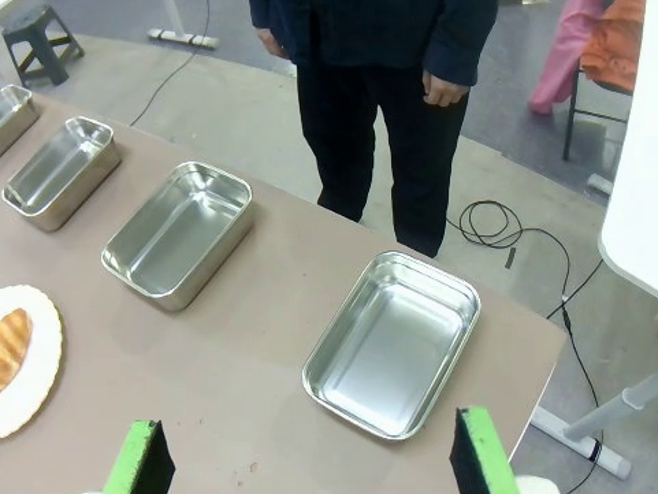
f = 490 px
Give your best guess for how wide the tray near (190, 225) is. [centimetres] -> 18.9 centimeters
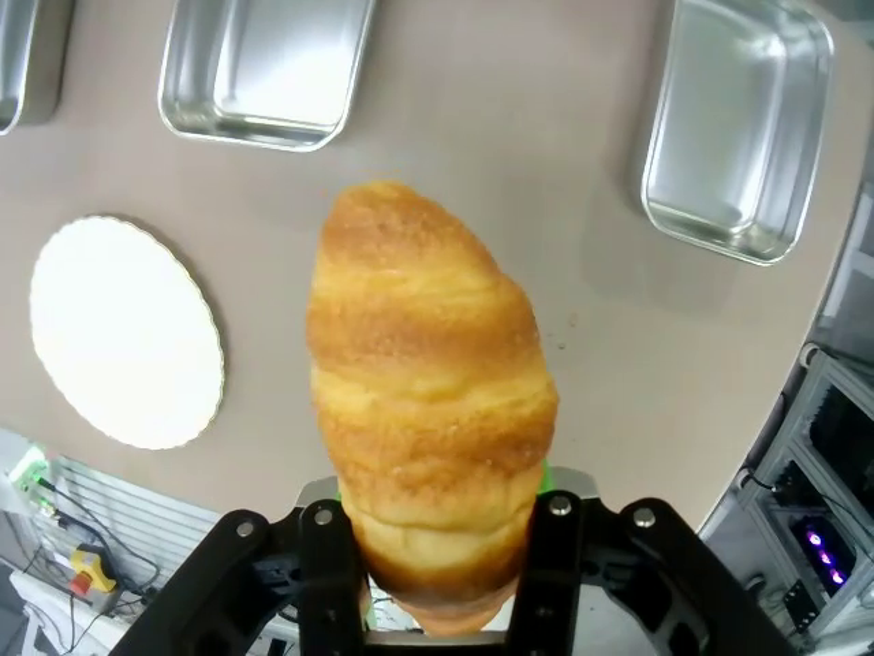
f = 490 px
Give your best guess for how wide the bread is. [centimetres] -> 4.7 centimeters
